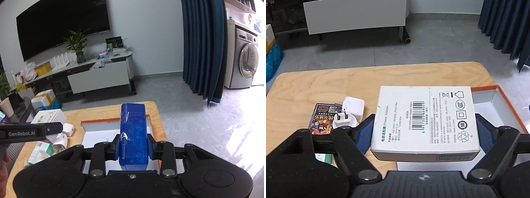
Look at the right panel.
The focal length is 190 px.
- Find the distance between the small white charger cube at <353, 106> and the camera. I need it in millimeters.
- 332 millimeters
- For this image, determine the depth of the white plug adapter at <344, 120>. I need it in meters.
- 0.264 meters
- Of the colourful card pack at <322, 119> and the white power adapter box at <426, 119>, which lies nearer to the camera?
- the white power adapter box
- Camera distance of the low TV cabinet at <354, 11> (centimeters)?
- 99.2 centimeters
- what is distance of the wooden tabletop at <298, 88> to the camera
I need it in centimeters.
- 38.9 centimeters
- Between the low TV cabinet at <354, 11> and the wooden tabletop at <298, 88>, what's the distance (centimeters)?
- 72.1 centimeters
